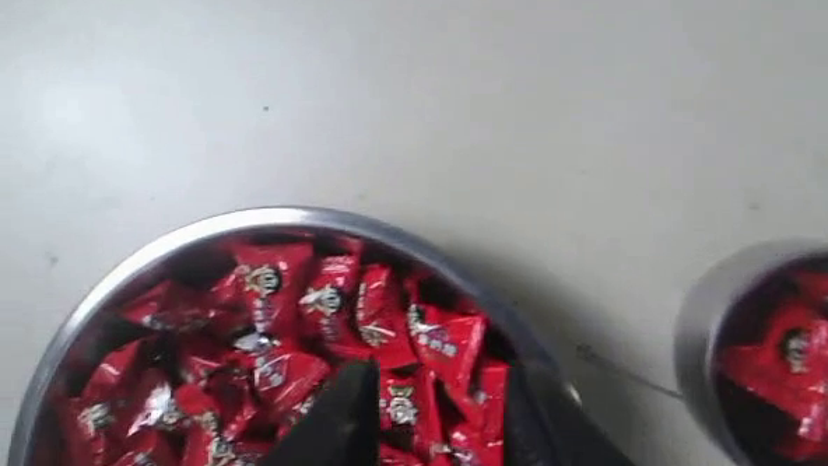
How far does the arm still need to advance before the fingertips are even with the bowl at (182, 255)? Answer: ~14.1 centimetres
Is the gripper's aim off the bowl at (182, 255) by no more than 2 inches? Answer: no
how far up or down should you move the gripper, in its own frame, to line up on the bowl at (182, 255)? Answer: down: 3.0 centimetres
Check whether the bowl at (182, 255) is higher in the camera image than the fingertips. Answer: yes
